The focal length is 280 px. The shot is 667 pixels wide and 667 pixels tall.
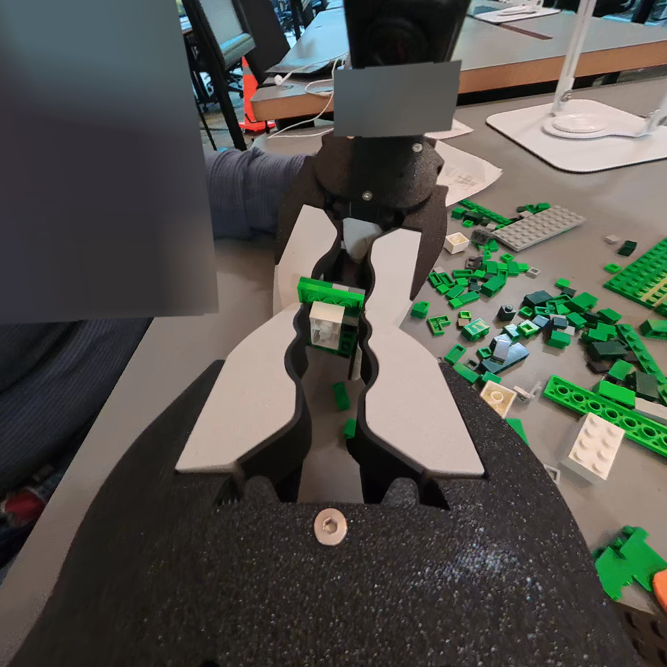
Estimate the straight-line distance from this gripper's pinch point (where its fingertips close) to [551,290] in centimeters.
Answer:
19.4

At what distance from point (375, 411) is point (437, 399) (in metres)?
0.02

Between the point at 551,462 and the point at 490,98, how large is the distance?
2.162 ft

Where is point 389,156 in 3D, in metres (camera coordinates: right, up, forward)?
(0.033, 0.104, 0.165)

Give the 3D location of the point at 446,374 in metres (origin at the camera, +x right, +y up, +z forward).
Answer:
(0.036, -0.013, 0.089)

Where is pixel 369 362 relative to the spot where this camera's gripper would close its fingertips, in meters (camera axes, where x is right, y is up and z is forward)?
(0.012, -0.020, -0.047)

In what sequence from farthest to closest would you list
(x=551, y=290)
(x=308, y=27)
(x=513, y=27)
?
(x=308, y=27) > (x=513, y=27) > (x=551, y=290)

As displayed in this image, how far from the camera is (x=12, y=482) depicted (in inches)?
9.13

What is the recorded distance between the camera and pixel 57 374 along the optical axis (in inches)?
9.51

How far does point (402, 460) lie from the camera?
6.5cm

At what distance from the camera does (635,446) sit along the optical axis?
151mm

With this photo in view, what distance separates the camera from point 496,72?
0.48 m

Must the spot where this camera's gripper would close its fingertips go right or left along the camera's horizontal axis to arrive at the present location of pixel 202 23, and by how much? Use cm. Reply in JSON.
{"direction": "left", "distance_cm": 18.0}

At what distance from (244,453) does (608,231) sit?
14.03 inches

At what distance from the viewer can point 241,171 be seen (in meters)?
0.27

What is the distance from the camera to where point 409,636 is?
38 millimetres

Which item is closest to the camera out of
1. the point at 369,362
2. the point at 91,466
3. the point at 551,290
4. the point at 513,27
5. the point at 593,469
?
the point at 369,362

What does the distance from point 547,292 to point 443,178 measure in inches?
8.19

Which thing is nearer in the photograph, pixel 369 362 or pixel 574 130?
pixel 369 362

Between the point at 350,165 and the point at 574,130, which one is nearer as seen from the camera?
the point at 350,165

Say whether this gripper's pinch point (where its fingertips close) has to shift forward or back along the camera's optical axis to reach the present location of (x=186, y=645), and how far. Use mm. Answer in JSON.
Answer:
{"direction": "back", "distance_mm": 106}

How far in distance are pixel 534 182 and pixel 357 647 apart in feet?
1.41

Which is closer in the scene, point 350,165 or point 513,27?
point 350,165

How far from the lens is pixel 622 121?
0.38m

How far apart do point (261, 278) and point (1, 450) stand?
9.62 inches

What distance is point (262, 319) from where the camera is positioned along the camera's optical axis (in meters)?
0.25

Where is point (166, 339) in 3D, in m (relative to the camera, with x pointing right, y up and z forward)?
(-0.145, -0.006, 0.244)
